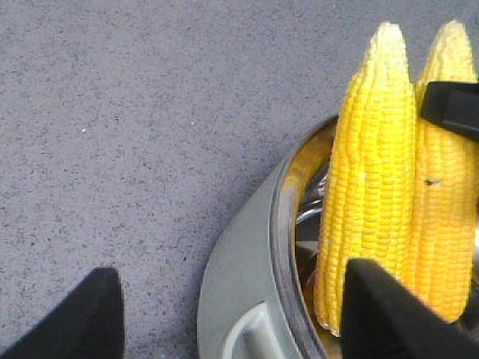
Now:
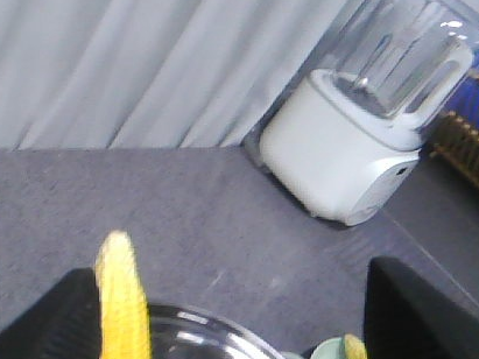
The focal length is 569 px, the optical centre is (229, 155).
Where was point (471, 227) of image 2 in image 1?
out of view
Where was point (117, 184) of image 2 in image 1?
[362, 17]
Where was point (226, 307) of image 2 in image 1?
hidden
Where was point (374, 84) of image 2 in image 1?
out of view
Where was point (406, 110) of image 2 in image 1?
out of view
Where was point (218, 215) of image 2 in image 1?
hidden
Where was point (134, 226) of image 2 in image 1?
hidden
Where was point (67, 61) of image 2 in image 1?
out of view
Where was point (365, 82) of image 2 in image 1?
out of view
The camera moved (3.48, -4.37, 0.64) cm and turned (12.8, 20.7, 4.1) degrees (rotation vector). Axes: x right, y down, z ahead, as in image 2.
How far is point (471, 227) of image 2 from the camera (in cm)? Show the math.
In image 1: out of view, so can't triangulate
Estimated depth ≈ 123.4 cm
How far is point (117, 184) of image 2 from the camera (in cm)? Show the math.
In image 1: (362, 17)
Lens distortion: small
With the camera's turn undone = (362, 17) rotated by (-12.8, -20.7, -4.1) degrees = (147, 148)
Parallax in y = 148 - 184 = -36 px
Pixels from centre = 148 - 155 = -7 px
Depth = (focal length * move down - pixels from centre * move ahead) / parallax = (569 * (-4.37) - (-7) * 0.64) / (-36) = (-2486.53 - (-4.48)) / (-36) = -2482.05 / (-36) = 68.9 cm
